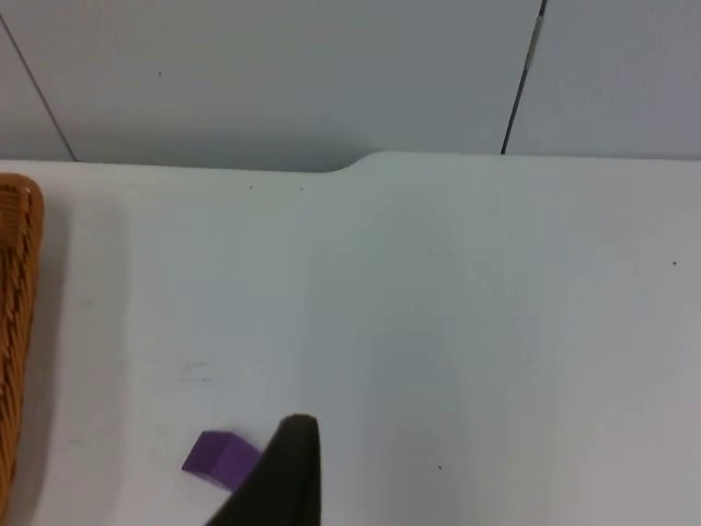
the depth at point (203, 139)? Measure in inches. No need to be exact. 23 in
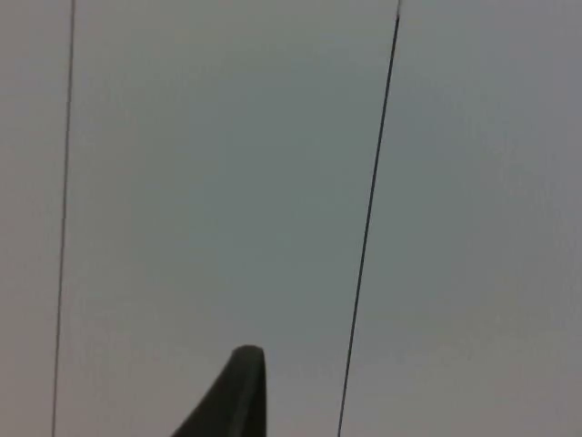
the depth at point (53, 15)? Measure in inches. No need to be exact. 14 in
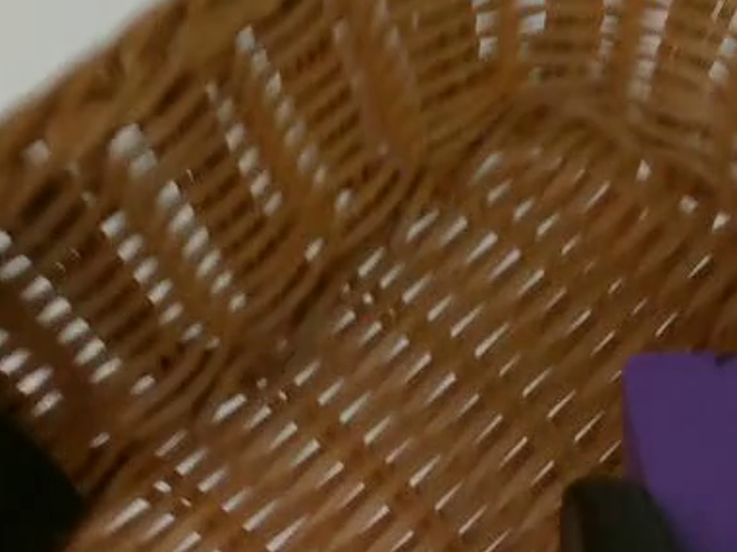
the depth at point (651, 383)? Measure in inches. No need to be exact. 5 in
